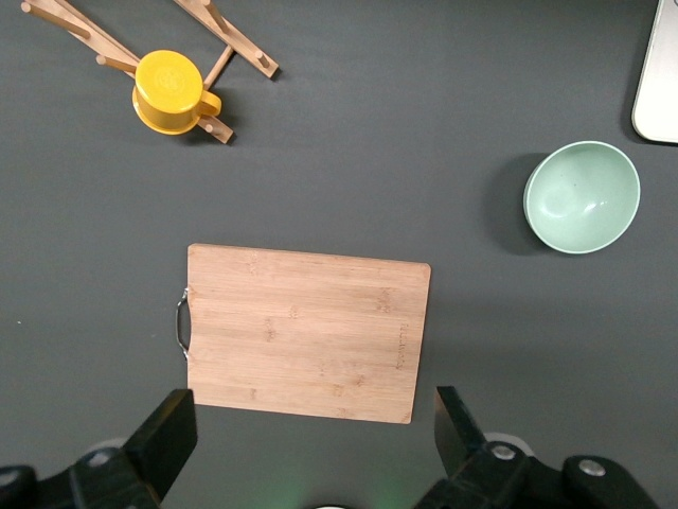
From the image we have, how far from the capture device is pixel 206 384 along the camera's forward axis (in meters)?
0.60

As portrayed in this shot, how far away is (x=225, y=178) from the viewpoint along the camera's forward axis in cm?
55.0

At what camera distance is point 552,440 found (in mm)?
609

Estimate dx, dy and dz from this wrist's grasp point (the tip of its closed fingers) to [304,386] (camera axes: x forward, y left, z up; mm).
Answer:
(427, 44, -121)

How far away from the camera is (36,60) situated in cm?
52.8

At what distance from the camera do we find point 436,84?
52.0 cm

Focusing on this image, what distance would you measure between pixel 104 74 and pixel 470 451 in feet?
2.02

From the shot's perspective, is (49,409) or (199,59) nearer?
(199,59)

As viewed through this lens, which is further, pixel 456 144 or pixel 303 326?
pixel 303 326

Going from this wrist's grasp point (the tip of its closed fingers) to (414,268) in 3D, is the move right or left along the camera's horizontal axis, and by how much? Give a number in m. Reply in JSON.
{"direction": "right", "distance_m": 0.108}

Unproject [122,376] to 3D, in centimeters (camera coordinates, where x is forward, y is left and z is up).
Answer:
(61.0, 32.9, -17.6)

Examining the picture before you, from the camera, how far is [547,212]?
0.54 m

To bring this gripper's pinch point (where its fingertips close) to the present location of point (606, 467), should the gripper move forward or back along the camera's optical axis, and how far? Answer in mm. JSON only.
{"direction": "back", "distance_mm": 69}

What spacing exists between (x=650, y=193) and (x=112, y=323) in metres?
0.77

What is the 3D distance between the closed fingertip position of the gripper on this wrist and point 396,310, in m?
0.41

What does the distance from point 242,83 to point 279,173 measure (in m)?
0.12

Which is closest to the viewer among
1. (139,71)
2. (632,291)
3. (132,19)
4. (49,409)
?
(139,71)

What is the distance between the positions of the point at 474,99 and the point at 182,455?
20.47 inches

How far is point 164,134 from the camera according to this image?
542mm

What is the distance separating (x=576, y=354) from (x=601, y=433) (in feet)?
0.44

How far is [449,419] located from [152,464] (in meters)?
0.09

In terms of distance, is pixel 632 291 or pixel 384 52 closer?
pixel 384 52

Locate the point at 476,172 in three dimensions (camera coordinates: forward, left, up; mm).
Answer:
(540, -176, 114)

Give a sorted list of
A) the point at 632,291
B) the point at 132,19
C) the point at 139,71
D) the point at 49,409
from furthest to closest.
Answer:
the point at 49,409 → the point at 632,291 → the point at 132,19 → the point at 139,71

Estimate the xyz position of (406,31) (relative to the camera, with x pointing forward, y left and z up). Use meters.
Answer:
(0.509, -0.080, 0.284)

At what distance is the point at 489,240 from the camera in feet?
1.82

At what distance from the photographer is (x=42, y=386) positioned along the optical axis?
2.023 feet
